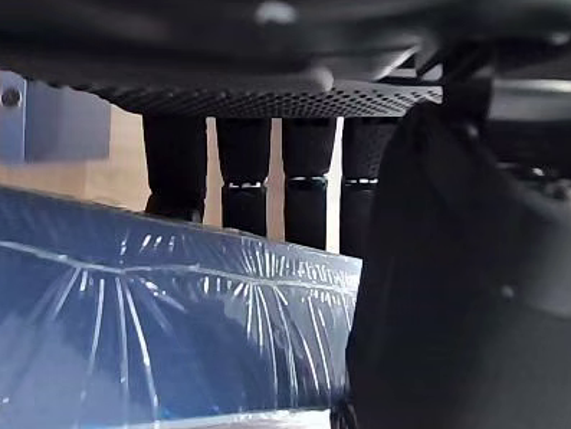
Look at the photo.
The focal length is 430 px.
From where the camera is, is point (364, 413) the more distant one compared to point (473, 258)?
Yes
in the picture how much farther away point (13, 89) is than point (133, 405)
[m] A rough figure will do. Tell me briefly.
0.41 m more distance.
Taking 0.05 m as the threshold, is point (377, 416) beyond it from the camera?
Yes
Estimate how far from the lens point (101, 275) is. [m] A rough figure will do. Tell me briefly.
It's roughly 0.07 m from the lens.
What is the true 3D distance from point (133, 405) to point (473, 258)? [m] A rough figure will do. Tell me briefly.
I'd say 0.05 m.
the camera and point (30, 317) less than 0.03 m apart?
No
